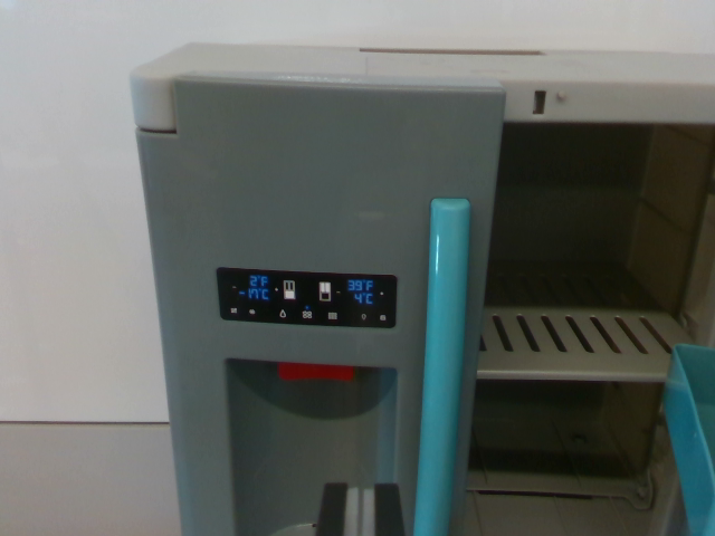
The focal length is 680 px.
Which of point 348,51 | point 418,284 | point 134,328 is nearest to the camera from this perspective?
point 418,284

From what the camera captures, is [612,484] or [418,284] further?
[612,484]

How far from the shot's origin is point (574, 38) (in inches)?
20.11

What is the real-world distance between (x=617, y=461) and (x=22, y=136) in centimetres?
55.7

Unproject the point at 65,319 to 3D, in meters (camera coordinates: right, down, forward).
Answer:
(-0.261, 0.039, 0.604)

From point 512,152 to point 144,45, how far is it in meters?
0.289

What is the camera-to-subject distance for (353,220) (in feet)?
1.036

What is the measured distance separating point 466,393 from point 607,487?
0.286m

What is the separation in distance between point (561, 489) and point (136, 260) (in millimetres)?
402

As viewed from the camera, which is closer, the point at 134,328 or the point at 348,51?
the point at 348,51

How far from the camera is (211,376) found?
35.4 centimetres

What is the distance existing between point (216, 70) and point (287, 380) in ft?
0.548

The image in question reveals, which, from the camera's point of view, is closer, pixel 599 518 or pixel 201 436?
pixel 201 436

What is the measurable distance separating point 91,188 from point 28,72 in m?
0.096

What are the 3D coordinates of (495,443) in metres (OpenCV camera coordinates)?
(0.119, 0.151, 0.611)

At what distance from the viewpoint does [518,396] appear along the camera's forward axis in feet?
2.135

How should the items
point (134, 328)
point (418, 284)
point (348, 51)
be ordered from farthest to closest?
point (134, 328)
point (348, 51)
point (418, 284)

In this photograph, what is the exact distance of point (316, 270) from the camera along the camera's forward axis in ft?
1.073

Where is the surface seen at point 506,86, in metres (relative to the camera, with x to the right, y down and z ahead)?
(0.067, -0.088, 0.318)

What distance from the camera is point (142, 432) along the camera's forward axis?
652mm

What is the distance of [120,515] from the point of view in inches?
21.85

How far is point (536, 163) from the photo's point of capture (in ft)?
1.741

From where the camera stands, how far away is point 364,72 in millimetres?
320
